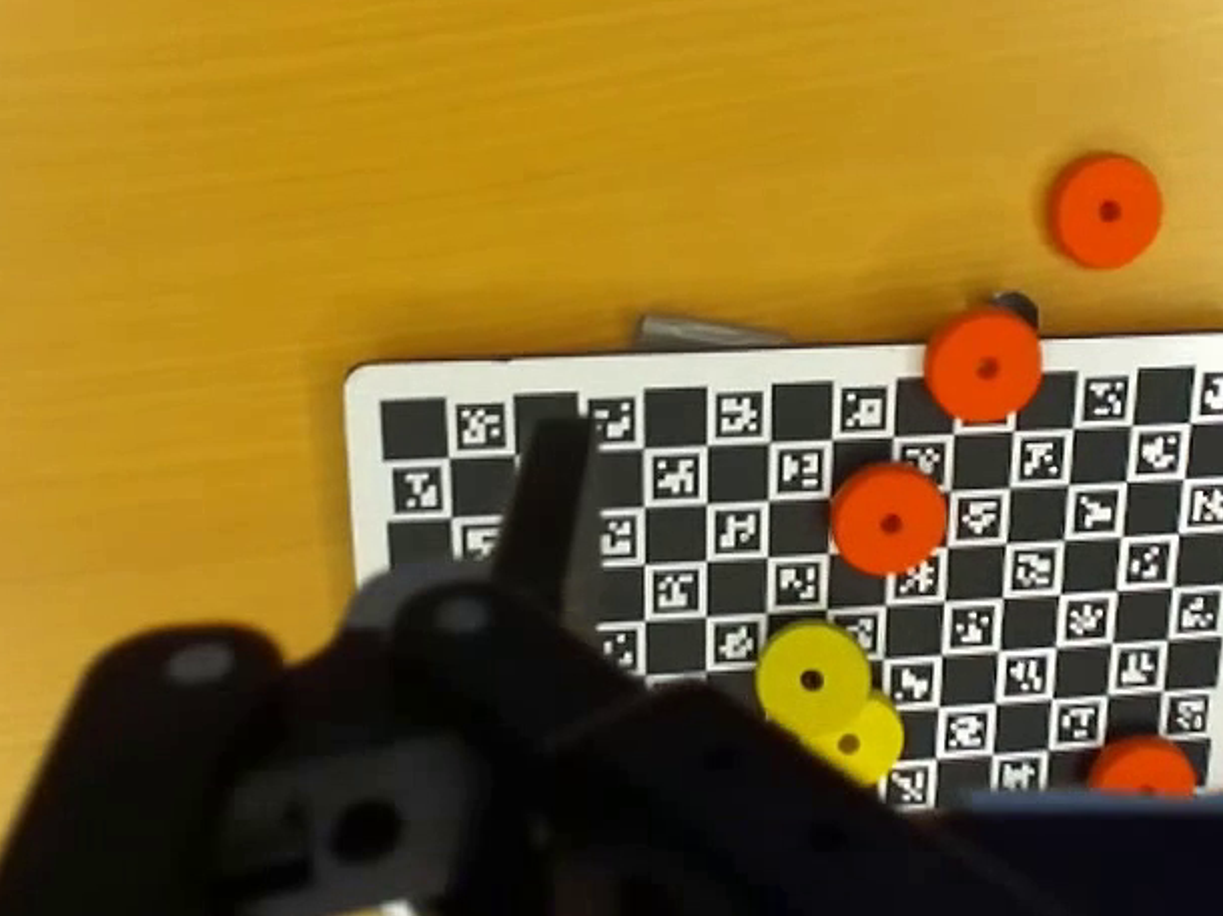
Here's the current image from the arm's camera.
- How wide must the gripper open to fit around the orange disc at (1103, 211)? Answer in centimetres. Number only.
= 3.7
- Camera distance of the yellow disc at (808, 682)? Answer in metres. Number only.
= 0.482
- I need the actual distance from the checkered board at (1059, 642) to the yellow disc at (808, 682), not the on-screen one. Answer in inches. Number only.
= 3.4
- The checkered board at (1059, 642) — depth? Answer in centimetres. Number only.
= 49.6
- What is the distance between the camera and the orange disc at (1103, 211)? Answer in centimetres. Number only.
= 48.0
